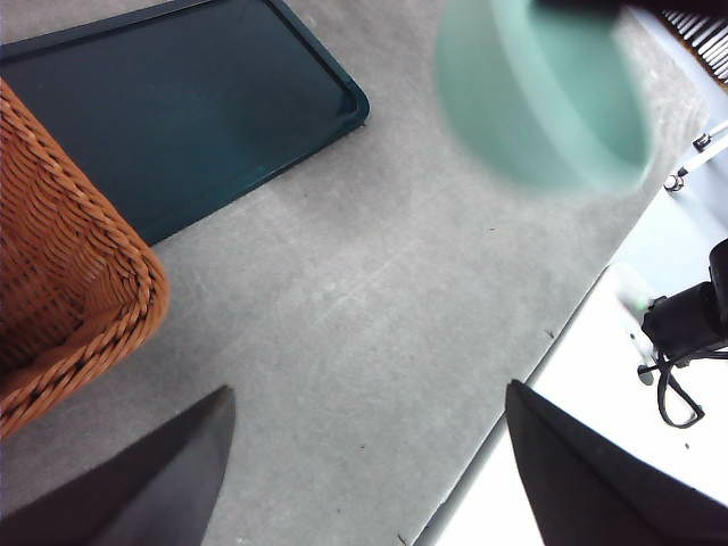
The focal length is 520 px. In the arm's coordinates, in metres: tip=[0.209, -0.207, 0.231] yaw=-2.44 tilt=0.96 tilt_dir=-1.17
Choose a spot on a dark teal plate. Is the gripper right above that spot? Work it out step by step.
Dark teal plate: pixel (180, 102)
Where the gripper would land: (233, 507)
Gap right in the image ~ -0.076 m
Gap up in the image ~ 0.267 m
Image right, in the arm's axes = (cos(yaw), sin(yaw)) = (cos(-2.44), sin(-2.44)) = (-0.764, -0.645)
Image up, in the arm's axes = (-sin(yaw), cos(yaw)) = (0.645, -0.764)
Move = gap right * image right + gap up * image up = -0.076 * (-0.764, -0.645) + 0.267 * (0.645, -0.764) = (0.230, -0.155) m
Target = tip + move = (0.209, -0.207) + (0.230, -0.155) = (0.439, -0.362) m
Distance to move = sqrt(0.230**2 + (-0.155)**2) = 0.277 m
Lined up (within 0.02 m)? 0.277 >= 0.02, so no
